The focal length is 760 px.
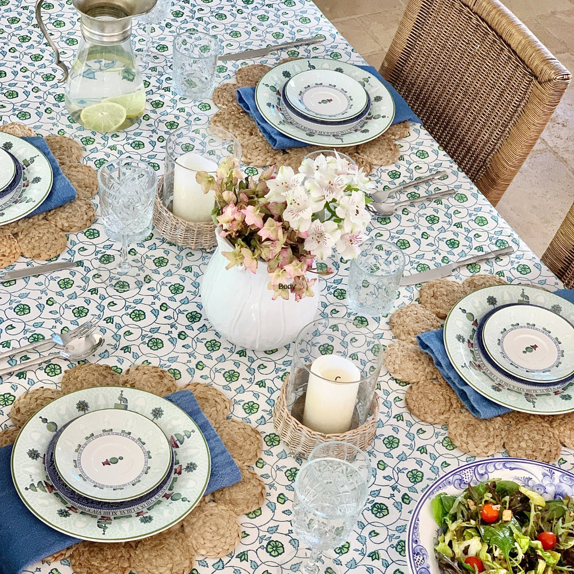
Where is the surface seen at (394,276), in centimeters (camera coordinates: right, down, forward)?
(18, -2, 130)

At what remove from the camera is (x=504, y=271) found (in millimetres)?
1468

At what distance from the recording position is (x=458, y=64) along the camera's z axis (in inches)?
74.0

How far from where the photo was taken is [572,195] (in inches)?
128

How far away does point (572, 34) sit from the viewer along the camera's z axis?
13.3ft

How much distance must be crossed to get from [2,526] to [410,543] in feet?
1.72

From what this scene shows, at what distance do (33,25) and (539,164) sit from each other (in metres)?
2.35

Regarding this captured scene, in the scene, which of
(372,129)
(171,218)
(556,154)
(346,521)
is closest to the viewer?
(346,521)

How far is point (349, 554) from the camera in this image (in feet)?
3.39

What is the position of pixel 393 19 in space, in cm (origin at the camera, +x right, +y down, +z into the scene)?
(55, -137, 389)

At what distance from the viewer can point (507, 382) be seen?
4.05 feet

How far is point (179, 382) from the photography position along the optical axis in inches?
47.3

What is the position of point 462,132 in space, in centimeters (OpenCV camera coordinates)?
(44, -39, 191)

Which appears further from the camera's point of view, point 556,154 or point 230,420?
point 556,154

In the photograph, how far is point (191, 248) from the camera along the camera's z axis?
4.62ft

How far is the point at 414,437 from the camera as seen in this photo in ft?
3.90

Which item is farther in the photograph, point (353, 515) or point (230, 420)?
point (230, 420)

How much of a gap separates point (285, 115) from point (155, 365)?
68 cm

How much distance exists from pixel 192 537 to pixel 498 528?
41cm

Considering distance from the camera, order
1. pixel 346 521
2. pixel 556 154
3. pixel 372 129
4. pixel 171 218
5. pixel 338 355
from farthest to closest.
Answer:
pixel 556 154 > pixel 372 129 > pixel 171 218 > pixel 338 355 > pixel 346 521

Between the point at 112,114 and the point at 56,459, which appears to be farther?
the point at 112,114

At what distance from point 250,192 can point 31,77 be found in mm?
829

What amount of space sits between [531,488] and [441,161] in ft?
2.63
